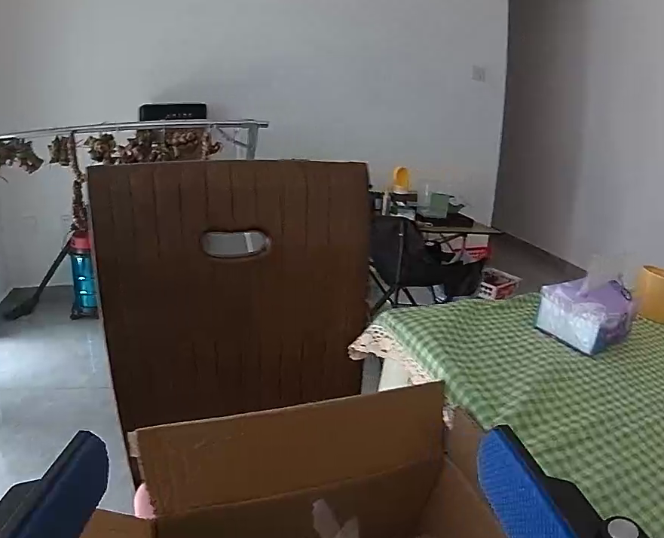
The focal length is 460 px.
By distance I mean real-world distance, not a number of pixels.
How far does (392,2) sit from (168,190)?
229.3cm

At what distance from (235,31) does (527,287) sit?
2446 millimetres

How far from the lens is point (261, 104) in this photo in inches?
89.04

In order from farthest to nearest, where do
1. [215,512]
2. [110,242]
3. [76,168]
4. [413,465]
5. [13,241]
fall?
[13,241] → [76,168] → [110,242] → [413,465] → [215,512]

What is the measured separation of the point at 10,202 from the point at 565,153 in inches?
156.51

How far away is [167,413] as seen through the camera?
586 millimetres

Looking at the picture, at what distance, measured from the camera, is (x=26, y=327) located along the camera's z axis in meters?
1.946

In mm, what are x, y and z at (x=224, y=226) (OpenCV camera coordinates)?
(-142, -57, 601)

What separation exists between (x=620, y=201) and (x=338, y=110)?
2.196m

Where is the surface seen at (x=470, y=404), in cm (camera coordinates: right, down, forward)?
(13.0, 12.3, 40.4)

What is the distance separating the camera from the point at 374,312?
2.113m

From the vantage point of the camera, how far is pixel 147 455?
1.087ft

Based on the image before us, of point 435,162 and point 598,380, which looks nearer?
point 598,380

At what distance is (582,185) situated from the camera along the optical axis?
3303 mm

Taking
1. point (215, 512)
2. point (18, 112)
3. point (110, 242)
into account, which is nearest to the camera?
point (215, 512)

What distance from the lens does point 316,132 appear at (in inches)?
94.62

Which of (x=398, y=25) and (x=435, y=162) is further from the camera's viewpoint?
(x=435, y=162)

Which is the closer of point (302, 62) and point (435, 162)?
point (302, 62)

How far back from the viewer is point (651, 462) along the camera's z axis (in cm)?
31.4

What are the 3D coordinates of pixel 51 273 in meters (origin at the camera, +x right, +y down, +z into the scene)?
(-1.528, 0.002, 2.210)

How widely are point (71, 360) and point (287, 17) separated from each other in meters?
1.971

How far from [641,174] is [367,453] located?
3318 millimetres

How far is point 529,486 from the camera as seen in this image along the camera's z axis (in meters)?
0.084
